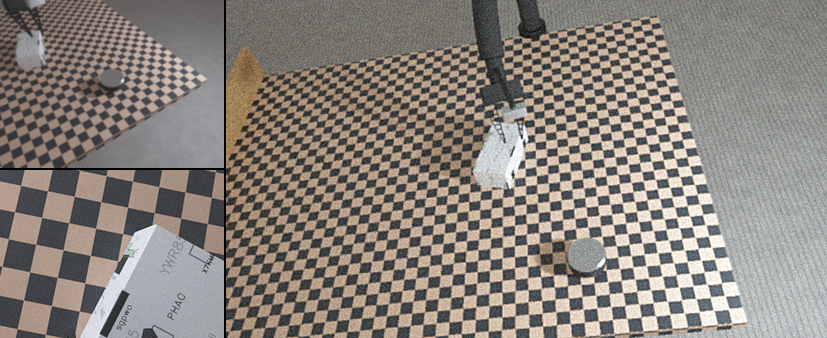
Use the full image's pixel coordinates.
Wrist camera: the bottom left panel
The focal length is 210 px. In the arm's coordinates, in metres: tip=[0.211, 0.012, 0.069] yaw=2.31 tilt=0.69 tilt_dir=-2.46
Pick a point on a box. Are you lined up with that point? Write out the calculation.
Box: pixel (166, 302)
Where the gripper would land if lowered straight down: (95, 301)
Error right in the picture ≈ 0.047 m
Error up in the picture ≈ 0.011 m
Picture right, in the arm's axes = (cos(yaw), sin(yaw)) = (cos(2.31), sin(2.31)) = (-0.674, 0.739)
Picture up, in the arm's axes = (-sin(yaw), cos(yaw)) = (-0.739, -0.674)
Move = error right × picture right + error up × picture up = 0.047 × (-0.674, 0.739) + 0.011 × (-0.739, -0.674) = (-0.040, 0.027) m
Target = tip + move = (0.211, 0.012) + (-0.040, 0.027) = (0.171, 0.039) m
Distance to move = √((-0.040)² + 0.027²) = 0.048 m
Lined up (within 0.02 m)? 0.048 ≥ 0.02, so no
